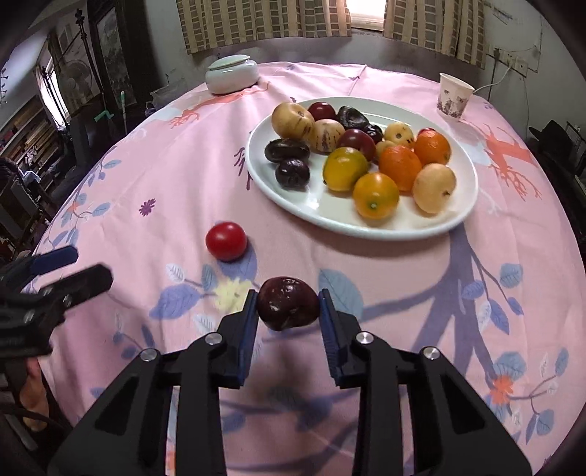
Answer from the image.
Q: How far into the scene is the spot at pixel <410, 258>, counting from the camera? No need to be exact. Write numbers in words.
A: Sixteen centimetres
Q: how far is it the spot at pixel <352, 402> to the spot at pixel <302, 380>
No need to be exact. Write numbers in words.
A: Four centimetres
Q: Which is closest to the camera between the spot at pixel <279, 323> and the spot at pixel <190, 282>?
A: The spot at pixel <279, 323>
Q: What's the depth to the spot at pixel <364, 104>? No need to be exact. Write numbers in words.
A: Twenty-eight centimetres
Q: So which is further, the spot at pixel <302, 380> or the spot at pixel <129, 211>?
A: The spot at pixel <129, 211>
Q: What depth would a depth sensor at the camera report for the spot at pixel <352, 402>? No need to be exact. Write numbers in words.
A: Eleven centimetres
